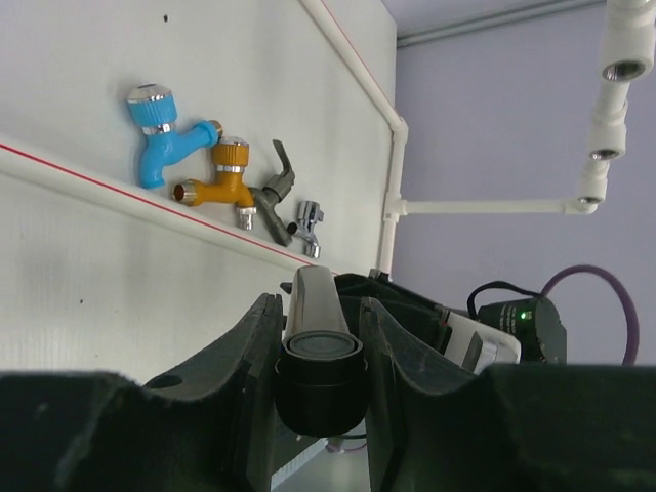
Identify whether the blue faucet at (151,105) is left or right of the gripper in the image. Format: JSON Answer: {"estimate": "left"}
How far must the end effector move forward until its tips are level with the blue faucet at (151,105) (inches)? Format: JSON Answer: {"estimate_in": 9.1}
